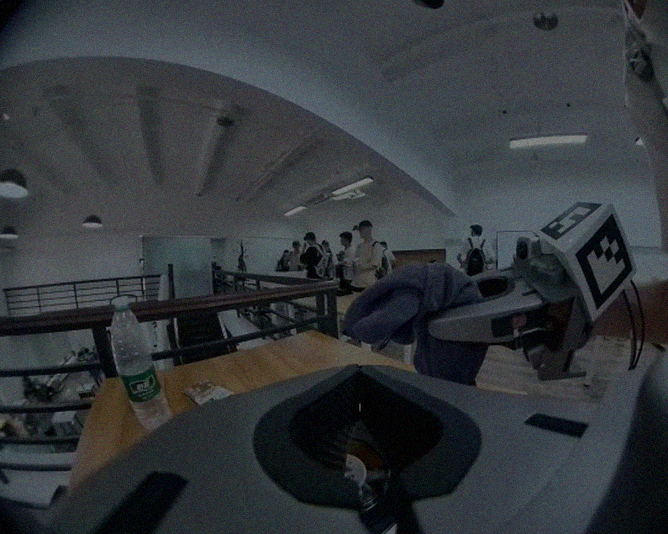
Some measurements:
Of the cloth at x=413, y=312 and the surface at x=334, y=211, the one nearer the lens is the cloth at x=413, y=312.
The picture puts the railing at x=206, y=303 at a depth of 2.5 feet.
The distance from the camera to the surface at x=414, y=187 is 7.3 feet.
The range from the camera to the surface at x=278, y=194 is 18.4 feet.
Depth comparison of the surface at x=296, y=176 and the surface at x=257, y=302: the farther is the surface at x=296, y=176.
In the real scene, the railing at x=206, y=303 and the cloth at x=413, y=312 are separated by 2.9 feet, point to point.
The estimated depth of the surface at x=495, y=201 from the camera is 9.2 feet.
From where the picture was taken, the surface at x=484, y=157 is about 9.0 feet away.
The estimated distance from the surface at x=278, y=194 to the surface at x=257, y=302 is 18.0 feet.
